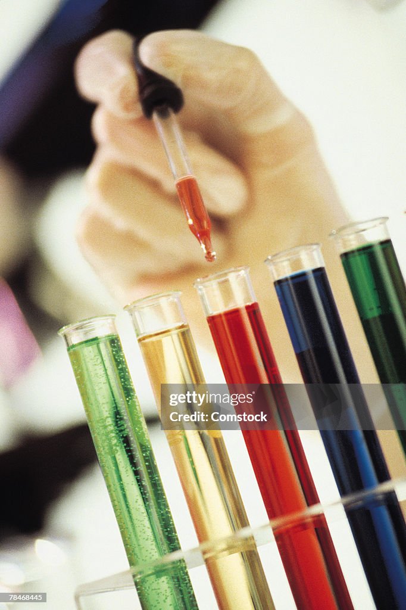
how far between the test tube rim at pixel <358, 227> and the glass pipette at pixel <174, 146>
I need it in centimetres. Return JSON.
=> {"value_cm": 7.5}
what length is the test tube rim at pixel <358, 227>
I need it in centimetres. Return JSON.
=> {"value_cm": 1.9}
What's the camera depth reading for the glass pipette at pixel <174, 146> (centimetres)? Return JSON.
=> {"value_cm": 28.3}
